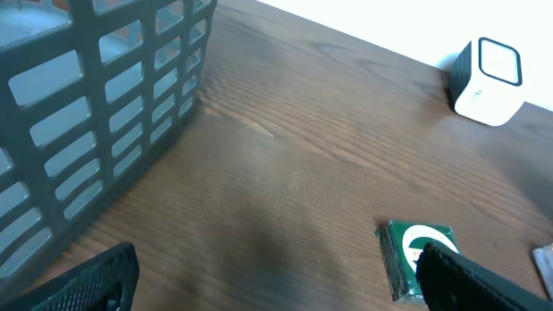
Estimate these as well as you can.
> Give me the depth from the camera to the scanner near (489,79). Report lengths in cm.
42.4cm.
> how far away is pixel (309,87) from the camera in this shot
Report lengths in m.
0.406m.
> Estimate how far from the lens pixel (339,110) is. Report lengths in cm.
38.8cm.
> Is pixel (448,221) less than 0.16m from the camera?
No.
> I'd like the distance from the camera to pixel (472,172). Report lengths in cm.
37.3cm.
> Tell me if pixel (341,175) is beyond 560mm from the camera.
No.
